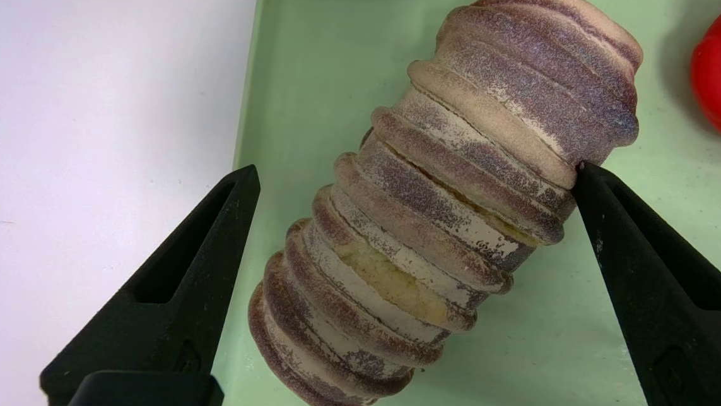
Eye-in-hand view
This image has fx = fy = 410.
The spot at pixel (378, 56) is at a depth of 162mm.
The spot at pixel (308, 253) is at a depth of 134mm.
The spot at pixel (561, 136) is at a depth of 108mm.
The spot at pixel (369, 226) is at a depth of 122mm.
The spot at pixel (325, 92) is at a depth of 170mm.
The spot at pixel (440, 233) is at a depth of 115mm.
